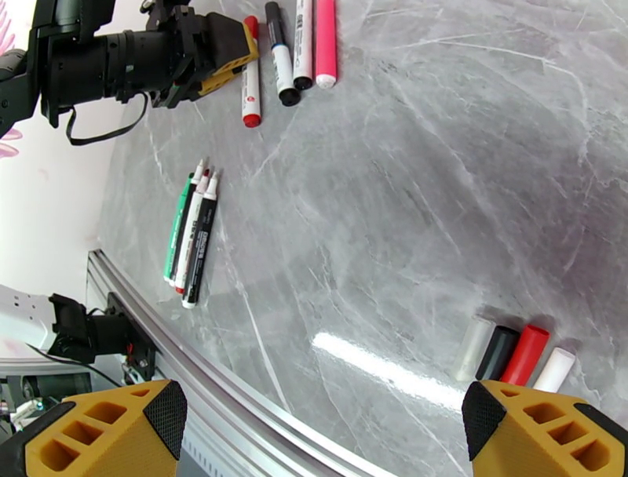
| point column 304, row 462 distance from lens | 23.2 cm |
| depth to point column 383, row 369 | 20.0 cm |
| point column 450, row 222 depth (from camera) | 18.2 cm |
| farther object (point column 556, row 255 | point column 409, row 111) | point column 409, row 111 |
